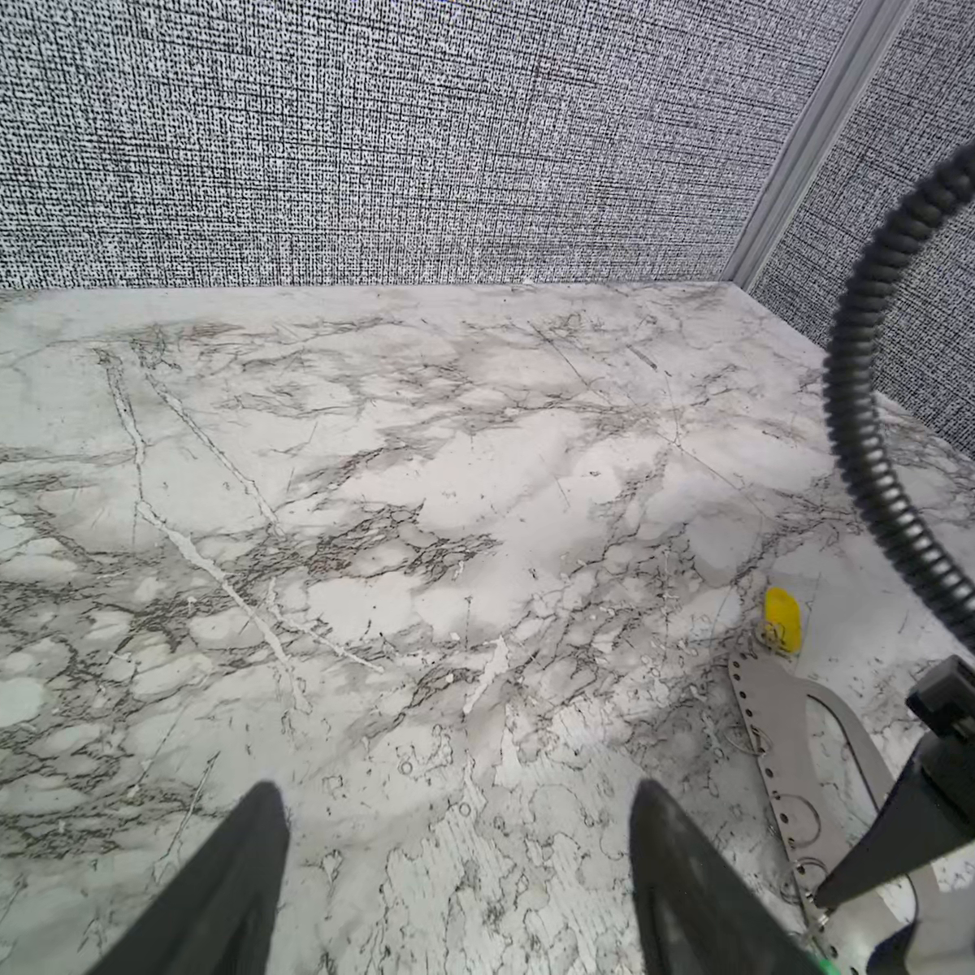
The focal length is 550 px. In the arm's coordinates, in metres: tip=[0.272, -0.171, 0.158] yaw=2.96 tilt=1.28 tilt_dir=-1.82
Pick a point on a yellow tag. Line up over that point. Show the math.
Yellow tag: pixel (784, 631)
Going straight down, the gripper lands at: (361, 972)
Offset right in the image ≈ 0.249 m
Offset up in the image ≈ 0.162 m
Image right, in the arm's axes = (cos(yaw), sin(yaw)) = (cos(2.96), sin(2.96)) = (-0.984, 0.181)
Image up, in the arm's axes = (-sin(yaw), cos(yaw)) = (-0.181, -0.984)
Move = offset right × image right + offset up × image up = 0.249 × (-0.984, 0.181) + 0.162 × (-0.181, -0.984) = (-0.274, -0.114) m
Target = tip + move = (0.272, -0.171) + (-0.274, -0.114) = (-0.002, -0.285) m
Distance to move = √((-0.274)² + (-0.114)²) = 0.297 m
Already lined up (within 0.02 m)? 0.297 ≥ 0.02, so no
